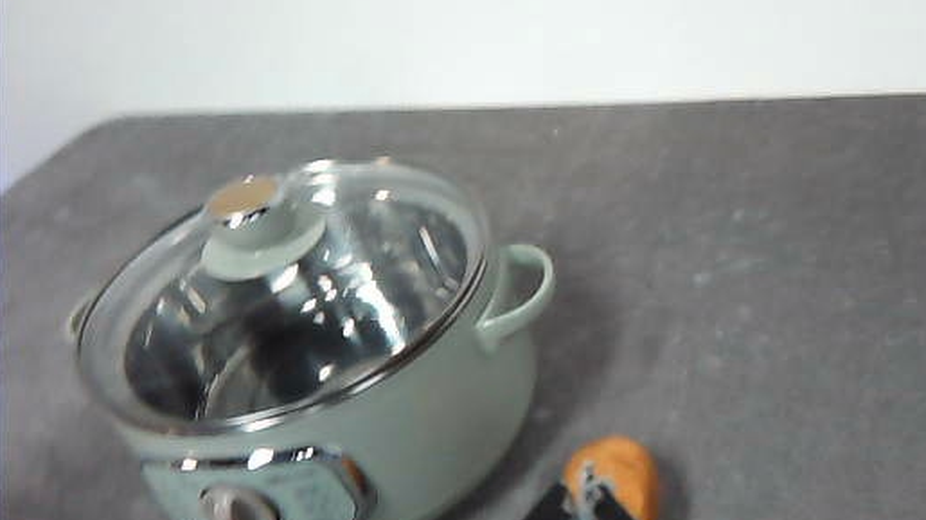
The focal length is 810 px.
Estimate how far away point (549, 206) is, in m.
0.72
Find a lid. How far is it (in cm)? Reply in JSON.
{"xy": [281, 299], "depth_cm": 55.4}
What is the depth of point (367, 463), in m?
0.42
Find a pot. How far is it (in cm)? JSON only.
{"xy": [310, 362], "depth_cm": 56.9}
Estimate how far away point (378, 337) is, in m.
0.58
